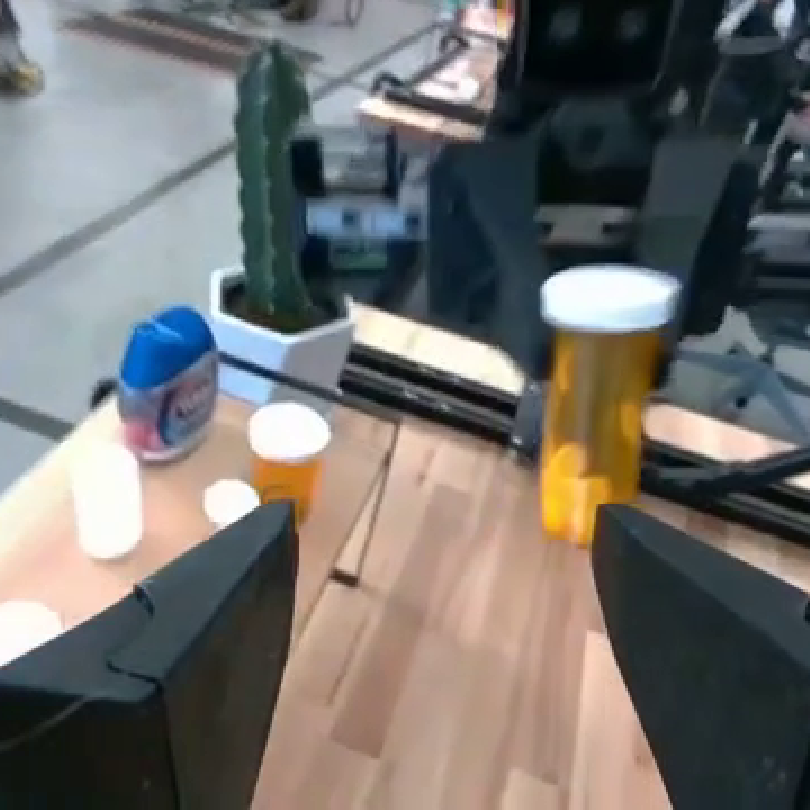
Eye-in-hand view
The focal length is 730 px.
Prompt: To make space for a caption beside the blue jar, away from the orange medicine bottle at (606, 302), should the image be padded on the left or right edge?
Response: Left

Prompt: Poking the blue jar so it drifts toward the orange medicine bottle at (606, 302): right or left side, as the camera sees it?
Response: Left

Prompt: If a background remover erased everything farther away than the nearer of the blue jar and the orange medicine bottle at (606, 302), would the blue jar be erased?
Response: Yes

Prompt: Using a depth slice that isolates whichever of the orange medicine bottle at (606, 302) and the blue jar is nearer, would the slice contain the blue jar?
Response: No

